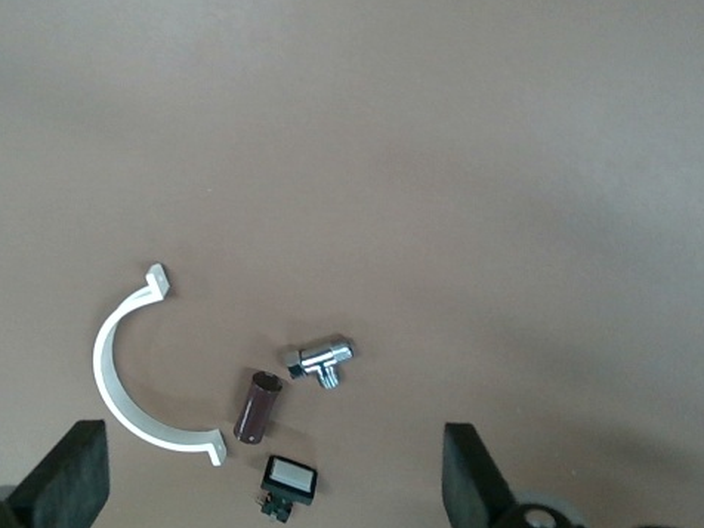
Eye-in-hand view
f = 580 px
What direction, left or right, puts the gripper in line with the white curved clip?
left
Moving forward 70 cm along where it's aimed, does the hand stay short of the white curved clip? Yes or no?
no
